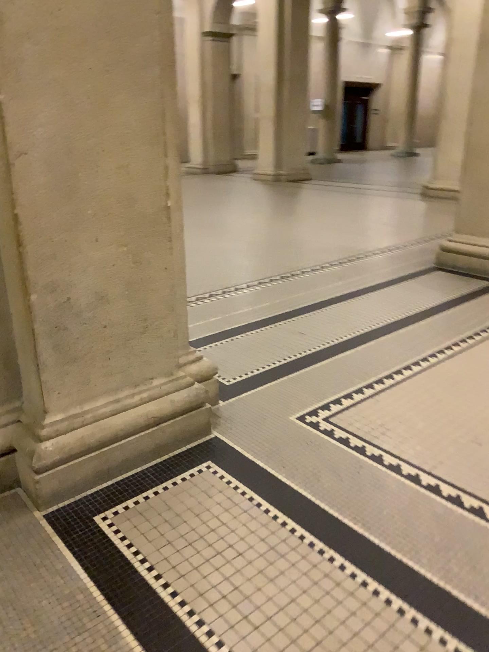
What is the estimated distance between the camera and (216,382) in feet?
8.61

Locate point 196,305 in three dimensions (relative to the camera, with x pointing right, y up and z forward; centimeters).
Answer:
(-33, 9, 375)

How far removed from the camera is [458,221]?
16.0 ft

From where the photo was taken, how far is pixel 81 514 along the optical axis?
1.76 m

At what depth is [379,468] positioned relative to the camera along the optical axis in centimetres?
202

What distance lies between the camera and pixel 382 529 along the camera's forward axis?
1.71 metres

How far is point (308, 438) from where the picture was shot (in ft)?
7.25

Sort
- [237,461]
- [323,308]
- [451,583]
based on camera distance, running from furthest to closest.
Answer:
1. [323,308]
2. [237,461]
3. [451,583]

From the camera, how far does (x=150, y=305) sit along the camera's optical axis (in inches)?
77.8

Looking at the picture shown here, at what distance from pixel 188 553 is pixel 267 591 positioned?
268 millimetres

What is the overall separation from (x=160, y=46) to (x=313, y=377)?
1.68 meters

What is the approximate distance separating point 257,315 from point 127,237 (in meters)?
1.82

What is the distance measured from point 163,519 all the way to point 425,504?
0.87m

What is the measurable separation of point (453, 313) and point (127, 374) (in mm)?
2502

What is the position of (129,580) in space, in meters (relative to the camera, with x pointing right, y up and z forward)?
(-0.32, -0.73, 1.51)

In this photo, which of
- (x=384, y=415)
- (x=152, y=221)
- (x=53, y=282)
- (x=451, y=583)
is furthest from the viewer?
(x=384, y=415)

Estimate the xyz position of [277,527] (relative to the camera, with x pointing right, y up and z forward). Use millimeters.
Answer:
(108, -661, 1720)

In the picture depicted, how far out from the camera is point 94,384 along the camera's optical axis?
1903 millimetres

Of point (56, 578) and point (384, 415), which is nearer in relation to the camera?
point (56, 578)

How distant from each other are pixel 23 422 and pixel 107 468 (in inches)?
13.2

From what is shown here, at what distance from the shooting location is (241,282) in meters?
4.27

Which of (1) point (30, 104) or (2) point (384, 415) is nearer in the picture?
(1) point (30, 104)

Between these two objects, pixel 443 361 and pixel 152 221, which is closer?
pixel 152 221
